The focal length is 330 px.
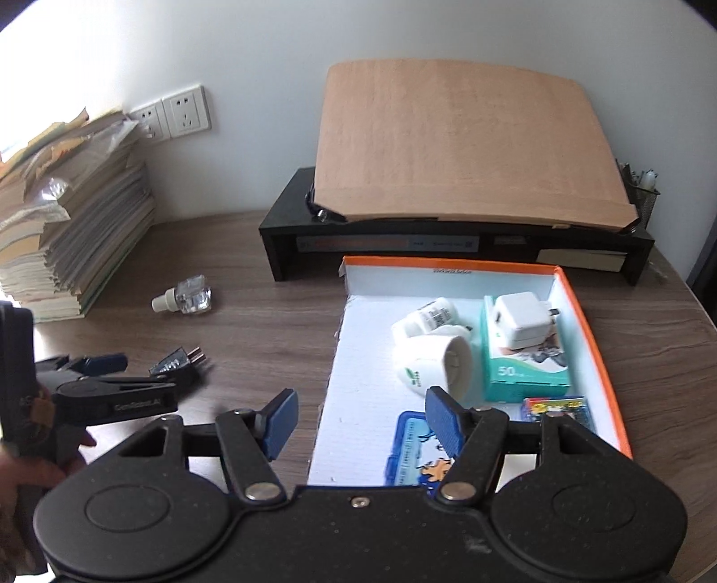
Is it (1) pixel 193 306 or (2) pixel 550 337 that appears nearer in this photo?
(2) pixel 550 337

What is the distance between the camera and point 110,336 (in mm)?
348

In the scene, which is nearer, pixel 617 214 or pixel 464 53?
pixel 617 214

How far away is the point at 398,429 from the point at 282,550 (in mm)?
178

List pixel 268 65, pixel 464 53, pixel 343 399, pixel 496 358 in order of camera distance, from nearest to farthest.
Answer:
pixel 496 358
pixel 343 399
pixel 464 53
pixel 268 65

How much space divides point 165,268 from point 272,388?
0.995ft

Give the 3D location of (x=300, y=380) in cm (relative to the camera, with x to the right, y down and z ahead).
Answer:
(-5.3, 5.8, 28.7)

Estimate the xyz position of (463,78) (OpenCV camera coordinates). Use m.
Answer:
(0.138, -0.316, 0.351)

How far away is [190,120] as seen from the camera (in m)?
0.442

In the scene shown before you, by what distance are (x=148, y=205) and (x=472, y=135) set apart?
582 mm

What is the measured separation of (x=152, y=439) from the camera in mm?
73

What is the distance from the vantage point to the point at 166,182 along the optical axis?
1.724ft

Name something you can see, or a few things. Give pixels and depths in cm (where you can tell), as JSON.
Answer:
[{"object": "teal carton", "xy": [524, 372], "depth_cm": 23.3}, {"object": "mesh pen holder", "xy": [645, 197]}, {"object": "white charger", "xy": [520, 321], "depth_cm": 23.6}, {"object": "blue case", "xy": [412, 444], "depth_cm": 20.2}, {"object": "orange-rimmed white box", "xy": [448, 263], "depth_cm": 31.7}, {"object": "white cup", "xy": [430, 363], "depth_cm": 22.5}]

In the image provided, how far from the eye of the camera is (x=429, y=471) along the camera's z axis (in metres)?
0.188

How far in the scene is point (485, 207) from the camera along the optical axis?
0.981ft

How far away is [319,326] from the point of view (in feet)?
1.093

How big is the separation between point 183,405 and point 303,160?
15.97 inches

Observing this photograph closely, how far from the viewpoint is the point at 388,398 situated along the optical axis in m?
0.265
